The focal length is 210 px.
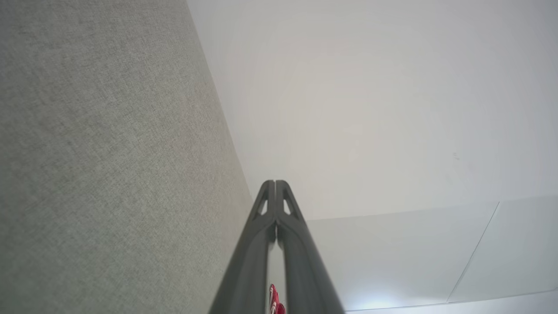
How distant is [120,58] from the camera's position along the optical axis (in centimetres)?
17.0

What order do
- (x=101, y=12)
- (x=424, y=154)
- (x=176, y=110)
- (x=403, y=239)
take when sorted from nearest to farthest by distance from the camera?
(x=101, y=12)
(x=176, y=110)
(x=424, y=154)
(x=403, y=239)

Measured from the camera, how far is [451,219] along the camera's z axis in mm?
759

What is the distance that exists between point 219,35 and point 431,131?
2.078 feet

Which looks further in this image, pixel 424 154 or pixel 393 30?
pixel 424 154

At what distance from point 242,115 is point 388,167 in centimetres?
48.9

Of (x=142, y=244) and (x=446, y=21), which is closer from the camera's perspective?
(x=142, y=244)

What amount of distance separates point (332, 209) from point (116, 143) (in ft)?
2.475

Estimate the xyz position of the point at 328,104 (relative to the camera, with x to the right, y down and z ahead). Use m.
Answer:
(0.138, -0.175, 0.596)

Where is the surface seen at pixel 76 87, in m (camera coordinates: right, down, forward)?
(-0.133, -0.053, 0.133)

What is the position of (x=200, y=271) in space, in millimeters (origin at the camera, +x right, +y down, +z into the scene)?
(-91, 120, 244)

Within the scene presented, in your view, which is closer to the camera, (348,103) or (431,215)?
(348,103)

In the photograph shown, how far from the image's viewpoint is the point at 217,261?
0.284 m

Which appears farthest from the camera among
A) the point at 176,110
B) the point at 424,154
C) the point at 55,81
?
the point at 424,154

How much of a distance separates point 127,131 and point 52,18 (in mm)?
82

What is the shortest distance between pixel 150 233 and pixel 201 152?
0.126 m

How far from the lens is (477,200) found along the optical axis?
0.699m

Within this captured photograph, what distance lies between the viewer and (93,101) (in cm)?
14.3

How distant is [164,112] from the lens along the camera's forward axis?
21.6 centimetres

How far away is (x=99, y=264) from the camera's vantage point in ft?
0.449

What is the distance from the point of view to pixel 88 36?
0.143 metres

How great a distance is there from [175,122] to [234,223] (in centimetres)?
19.4

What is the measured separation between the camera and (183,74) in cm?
26.9
